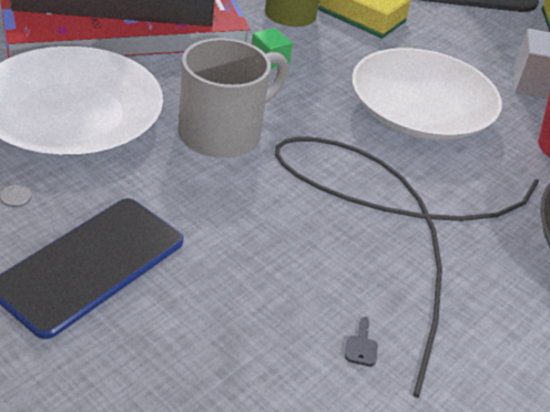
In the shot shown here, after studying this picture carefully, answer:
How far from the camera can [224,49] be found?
769mm

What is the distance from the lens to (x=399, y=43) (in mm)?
946

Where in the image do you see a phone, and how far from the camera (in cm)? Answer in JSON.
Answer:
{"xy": [84, 267], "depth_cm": 63.2}

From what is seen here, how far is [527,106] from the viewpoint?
882 millimetres

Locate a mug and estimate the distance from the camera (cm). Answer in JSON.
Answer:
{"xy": [223, 106], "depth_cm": 72.2}

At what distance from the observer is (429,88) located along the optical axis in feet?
2.875

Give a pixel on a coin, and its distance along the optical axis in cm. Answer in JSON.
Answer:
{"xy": [16, 195], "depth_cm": 68.8}

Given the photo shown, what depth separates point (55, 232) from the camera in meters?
0.667

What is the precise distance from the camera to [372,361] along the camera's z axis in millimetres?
608

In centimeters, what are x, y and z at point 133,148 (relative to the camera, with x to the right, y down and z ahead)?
(-12.5, -5.1, 75.4)

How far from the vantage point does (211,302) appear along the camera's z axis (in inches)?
24.94

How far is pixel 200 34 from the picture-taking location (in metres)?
0.873

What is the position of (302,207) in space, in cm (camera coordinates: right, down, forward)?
(2.3, 0.1, 72.4)
